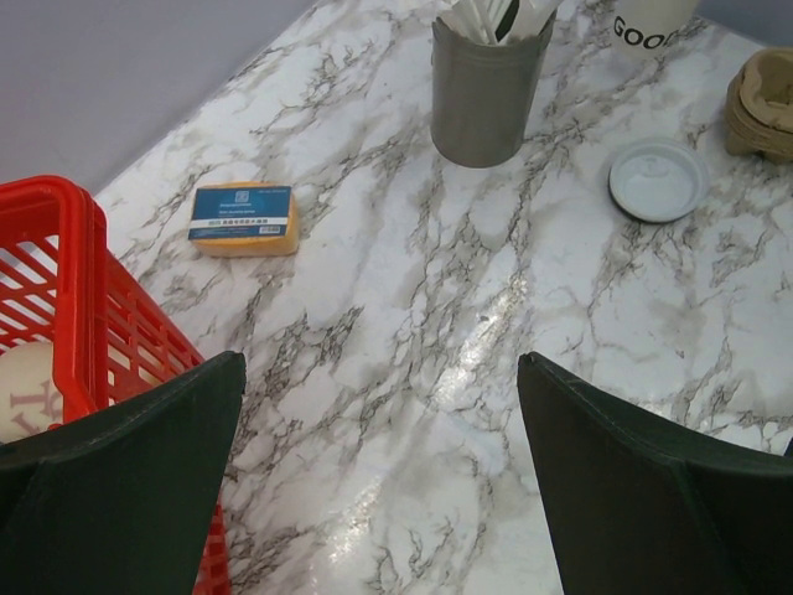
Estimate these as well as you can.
Mirror this picture across its horizontal midline: is the red plastic basket near 70,296 now left or right of centre?
=> left
If a curtain were drawn across the photo starting from the right edge, would the white lid be hidden before the centre is?
=> yes
Which side edge of the image is the red plastic basket near 70,296 close to, left or right?
=> left
